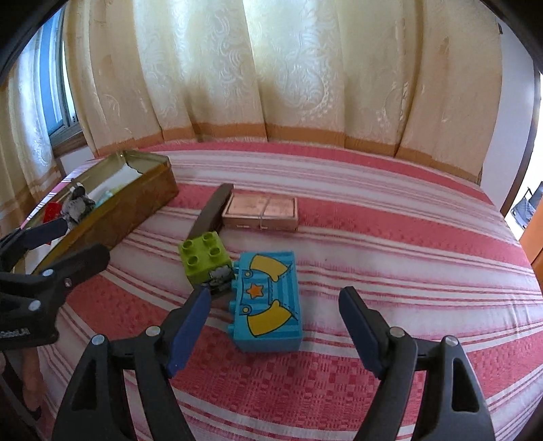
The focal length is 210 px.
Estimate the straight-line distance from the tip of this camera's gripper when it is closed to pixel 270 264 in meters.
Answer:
0.018

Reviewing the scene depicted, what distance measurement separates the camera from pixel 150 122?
37.0 cm

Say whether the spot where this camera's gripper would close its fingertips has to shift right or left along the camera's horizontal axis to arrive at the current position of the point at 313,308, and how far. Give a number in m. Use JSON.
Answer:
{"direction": "right", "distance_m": 0.027}

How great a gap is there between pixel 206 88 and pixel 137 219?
28.7 centimetres

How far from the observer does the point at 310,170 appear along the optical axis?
0.963 ft

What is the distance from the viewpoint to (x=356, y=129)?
333 millimetres

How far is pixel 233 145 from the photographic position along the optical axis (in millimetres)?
375

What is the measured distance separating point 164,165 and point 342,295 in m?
0.235

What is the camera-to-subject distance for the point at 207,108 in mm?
350

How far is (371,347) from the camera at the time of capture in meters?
0.067

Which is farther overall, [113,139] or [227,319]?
[113,139]

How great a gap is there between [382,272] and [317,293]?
0.213 ft

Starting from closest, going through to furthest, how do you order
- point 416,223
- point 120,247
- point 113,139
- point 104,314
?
1. point 104,314
2. point 120,247
3. point 416,223
4. point 113,139

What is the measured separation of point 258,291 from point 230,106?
1.157 ft

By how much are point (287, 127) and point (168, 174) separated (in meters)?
0.242

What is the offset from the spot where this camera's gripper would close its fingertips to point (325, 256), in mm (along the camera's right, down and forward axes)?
(44, -17, 50)

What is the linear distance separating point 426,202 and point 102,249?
36.4 centimetres

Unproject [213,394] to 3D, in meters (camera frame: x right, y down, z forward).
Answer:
(-0.038, 0.101, 0.098)

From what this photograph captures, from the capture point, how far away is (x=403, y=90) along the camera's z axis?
24.5 centimetres

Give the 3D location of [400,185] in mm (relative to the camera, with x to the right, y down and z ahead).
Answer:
(193, -73, 271)

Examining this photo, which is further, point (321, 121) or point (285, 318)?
point (321, 121)

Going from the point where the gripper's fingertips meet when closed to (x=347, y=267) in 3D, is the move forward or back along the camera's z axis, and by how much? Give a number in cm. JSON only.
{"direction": "forward", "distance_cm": 4.0}

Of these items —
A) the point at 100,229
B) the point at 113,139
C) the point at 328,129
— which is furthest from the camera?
the point at 113,139

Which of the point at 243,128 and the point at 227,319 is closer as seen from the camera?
the point at 227,319

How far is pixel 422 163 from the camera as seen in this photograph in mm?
332

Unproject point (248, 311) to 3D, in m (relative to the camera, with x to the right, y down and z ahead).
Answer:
(-0.015, 0.044, 0.112)

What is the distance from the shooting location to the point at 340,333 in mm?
129
